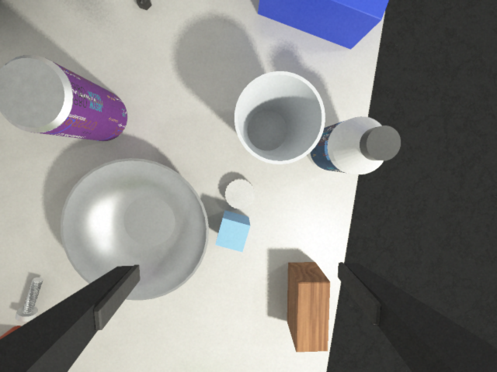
Are the gripper fingertips closer than 8 in to the cup? Return JSON.
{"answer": false}
Along the gripper frame's vertical axis, how far is the can seen at [58, 101] from where the gripper points? Use inches. Return JSON. Positive means up.
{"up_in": 3.7}
How far to the side of the end effector does the nut lie? Use inches. Return JSON. Use signs: + is right.
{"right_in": -4.7}
